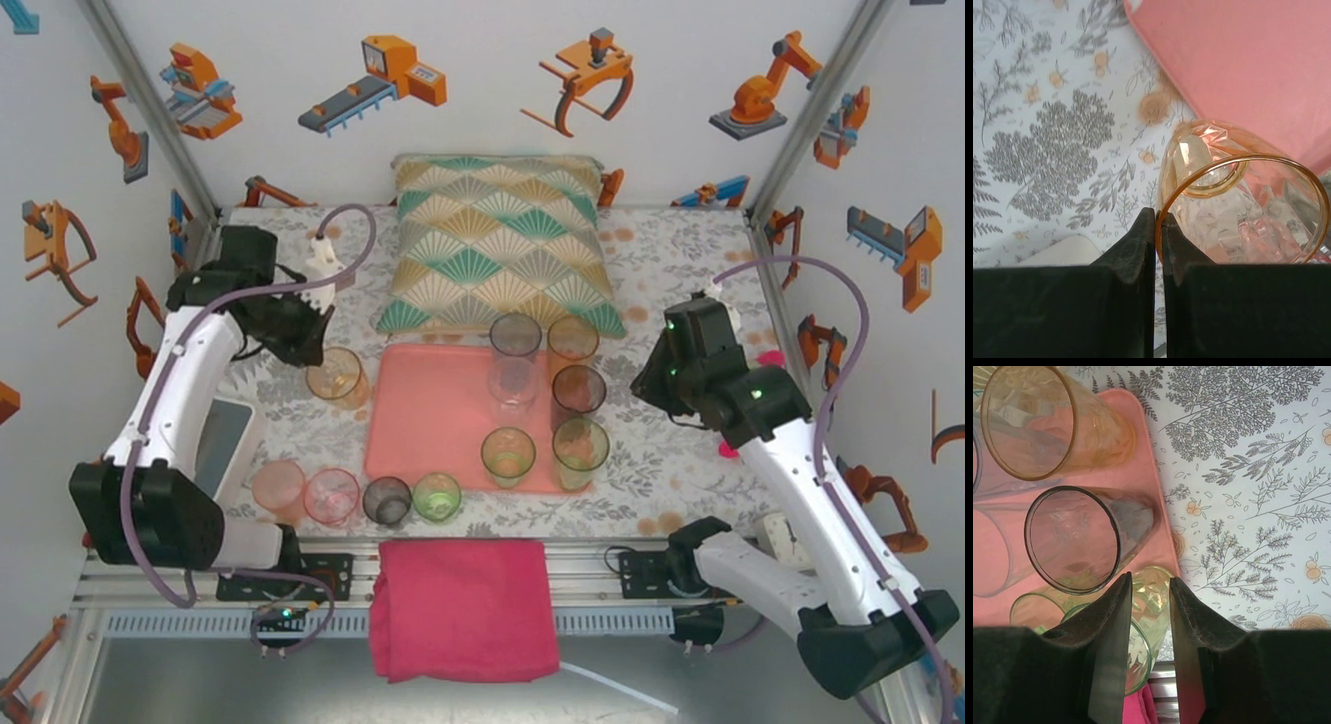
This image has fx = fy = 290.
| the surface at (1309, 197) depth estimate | 16.1 cm. |
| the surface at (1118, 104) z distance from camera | 29.2 cm. |
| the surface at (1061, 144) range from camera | 30.4 cm. |
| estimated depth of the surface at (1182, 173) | 15.0 cm. |
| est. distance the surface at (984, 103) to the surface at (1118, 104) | 13.2 cm. |
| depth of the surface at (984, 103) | 28.8 cm. |
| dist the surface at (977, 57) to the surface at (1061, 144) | 10.9 cm. |
